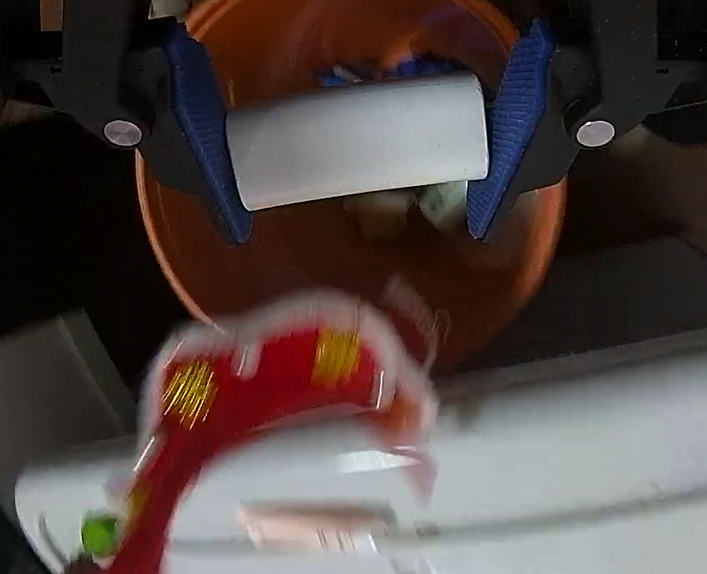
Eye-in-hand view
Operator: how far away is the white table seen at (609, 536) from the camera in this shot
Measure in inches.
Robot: 7.6 inches
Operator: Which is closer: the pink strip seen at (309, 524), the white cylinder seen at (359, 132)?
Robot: the white cylinder
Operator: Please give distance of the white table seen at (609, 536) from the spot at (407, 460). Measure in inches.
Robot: 4.1 inches
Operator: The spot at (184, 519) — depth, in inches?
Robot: 10.3 inches
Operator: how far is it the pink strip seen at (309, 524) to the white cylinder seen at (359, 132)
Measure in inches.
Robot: 7.5 inches
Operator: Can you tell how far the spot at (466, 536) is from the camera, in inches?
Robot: 8.4 inches
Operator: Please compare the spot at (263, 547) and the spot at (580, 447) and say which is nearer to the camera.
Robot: the spot at (580, 447)
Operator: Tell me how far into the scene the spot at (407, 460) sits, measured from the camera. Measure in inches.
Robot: 8.0 inches
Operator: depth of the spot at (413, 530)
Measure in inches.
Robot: 8.6 inches
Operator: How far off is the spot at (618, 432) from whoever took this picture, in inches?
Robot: 6.8 inches
